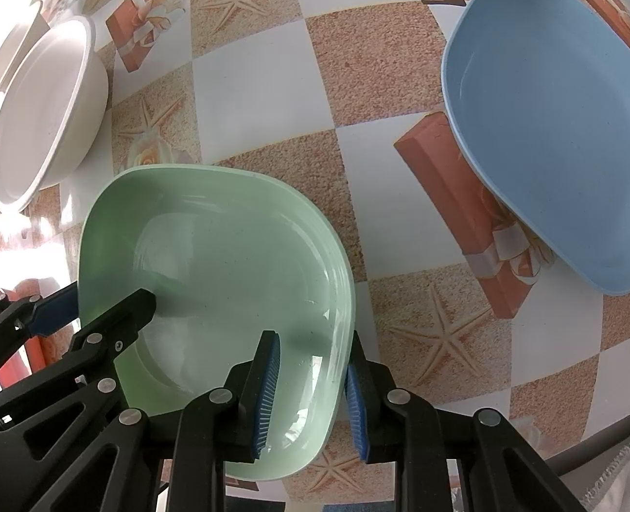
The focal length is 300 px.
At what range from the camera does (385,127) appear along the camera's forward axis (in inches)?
5.65

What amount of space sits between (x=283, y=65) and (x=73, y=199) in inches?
8.14

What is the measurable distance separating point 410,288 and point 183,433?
0.405 ft

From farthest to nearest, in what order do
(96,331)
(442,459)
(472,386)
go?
1. (472,386)
2. (96,331)
3. (442,459)

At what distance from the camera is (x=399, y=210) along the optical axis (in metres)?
0.146

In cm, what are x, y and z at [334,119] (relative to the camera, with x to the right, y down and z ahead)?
(1.0, -7.2, 14.9)

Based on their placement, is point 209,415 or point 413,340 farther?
point 413,340

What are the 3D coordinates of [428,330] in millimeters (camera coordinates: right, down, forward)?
(61, 39, 149)

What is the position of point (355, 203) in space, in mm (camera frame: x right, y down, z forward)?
(20, -26, 151)

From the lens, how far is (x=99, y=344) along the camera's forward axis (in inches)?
3.92

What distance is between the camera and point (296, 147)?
0.154m

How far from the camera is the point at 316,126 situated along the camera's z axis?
0.495 ft

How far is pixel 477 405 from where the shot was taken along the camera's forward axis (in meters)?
0.146

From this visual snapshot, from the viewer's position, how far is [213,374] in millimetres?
151

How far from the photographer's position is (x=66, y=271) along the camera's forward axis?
20.7 centimetres

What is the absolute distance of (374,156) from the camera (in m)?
0.146

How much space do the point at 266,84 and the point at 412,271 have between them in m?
0.132

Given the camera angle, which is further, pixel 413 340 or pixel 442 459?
pixel 413 340

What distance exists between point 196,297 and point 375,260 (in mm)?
95

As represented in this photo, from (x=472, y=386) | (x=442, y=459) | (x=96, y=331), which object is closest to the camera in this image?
(x=442, y=459)

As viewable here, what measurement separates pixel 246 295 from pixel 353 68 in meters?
0.135

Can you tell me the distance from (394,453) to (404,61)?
17.8cm

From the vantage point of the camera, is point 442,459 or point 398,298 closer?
point 442,459
